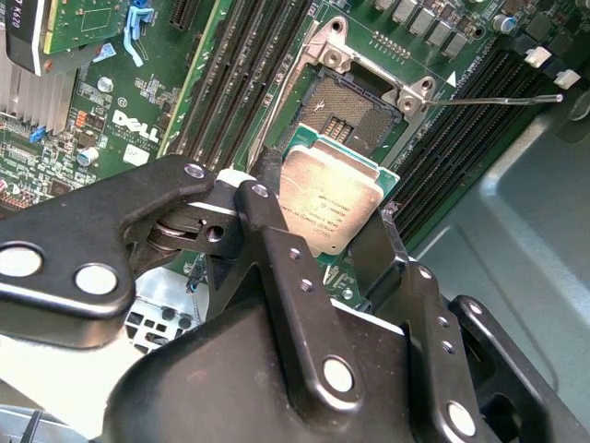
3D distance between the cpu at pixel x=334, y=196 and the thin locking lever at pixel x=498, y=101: 7.8 centimetres
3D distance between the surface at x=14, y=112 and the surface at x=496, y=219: 26.6 centimetres
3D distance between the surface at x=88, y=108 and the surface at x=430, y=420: 21.5 centimetres
